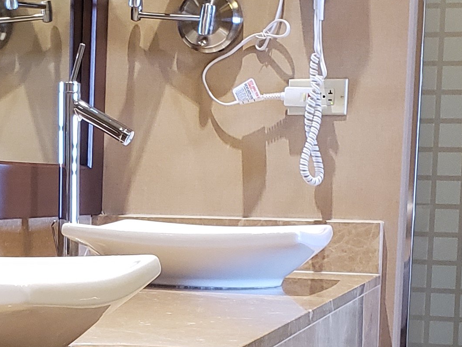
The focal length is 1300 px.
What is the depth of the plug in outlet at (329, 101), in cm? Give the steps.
Edge pixels: (281, 96), (348, 97)
Actual size ≈ 12.9 cm
Size in pixels = √((348 − 281)² + (97 − 96)²) = 67 px
Distance = focal length × actual size ÷ size in pixels = 1300 × 12.9 ÷ 67 = 250.3 cm
